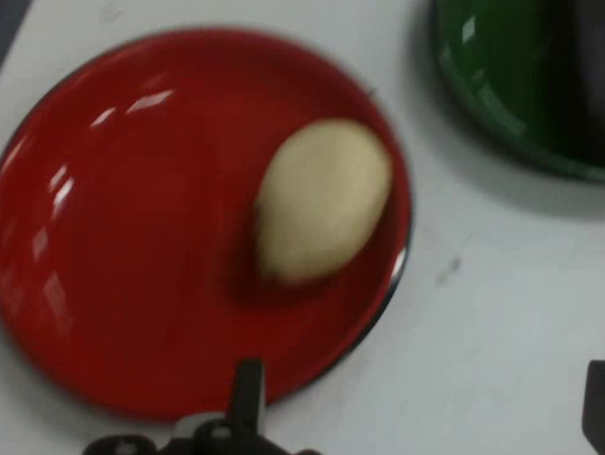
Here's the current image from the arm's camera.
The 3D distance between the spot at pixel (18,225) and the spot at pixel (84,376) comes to 4.1 in.
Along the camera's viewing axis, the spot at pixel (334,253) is 15.2 in out.
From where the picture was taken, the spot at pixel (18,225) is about 16.8 in away.
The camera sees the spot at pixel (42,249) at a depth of 16.8 in.
